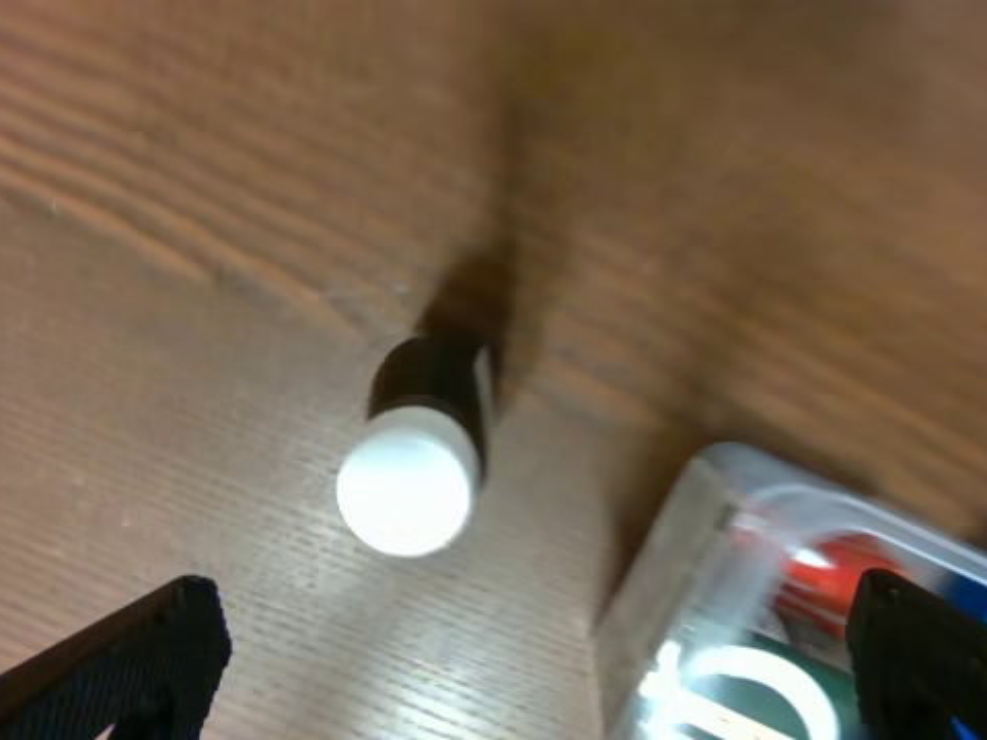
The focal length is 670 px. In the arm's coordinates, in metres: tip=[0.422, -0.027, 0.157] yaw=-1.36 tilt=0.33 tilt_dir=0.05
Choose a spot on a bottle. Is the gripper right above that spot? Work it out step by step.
Bottle: at (418, 459)
Where the gripper would land: (494, 404)
Error right in the image ≈ -0.018 m
Error up in the image ≈ 0.008 m, ignoring height (the point only appears below the landing spot because of the viewpoint)
Image right, in the arm's axes = (cos(yaw), sin(yaw)) = (cos(-1.36), sin(-1.36)) = (0.209, -0.978)
Image up, in the arm's axes = (-sin(yaw), cos(yaw)) = (0.978, 0.209)
Move = error right · image right + error up · image up = -0.018 · (0.209, -0.978) + 0.008 · (0.978, 0.209) = (0.004, 0.019) m
Target = tip + move = (0.422, -0.027) + (0.004, 0.019) = (0.426, -0.008) m
Distance to move = √(0.004² + 0.019²) = 0.019 m
Lined up (within 0.02 m)? 0.019 < 0.02, so yes
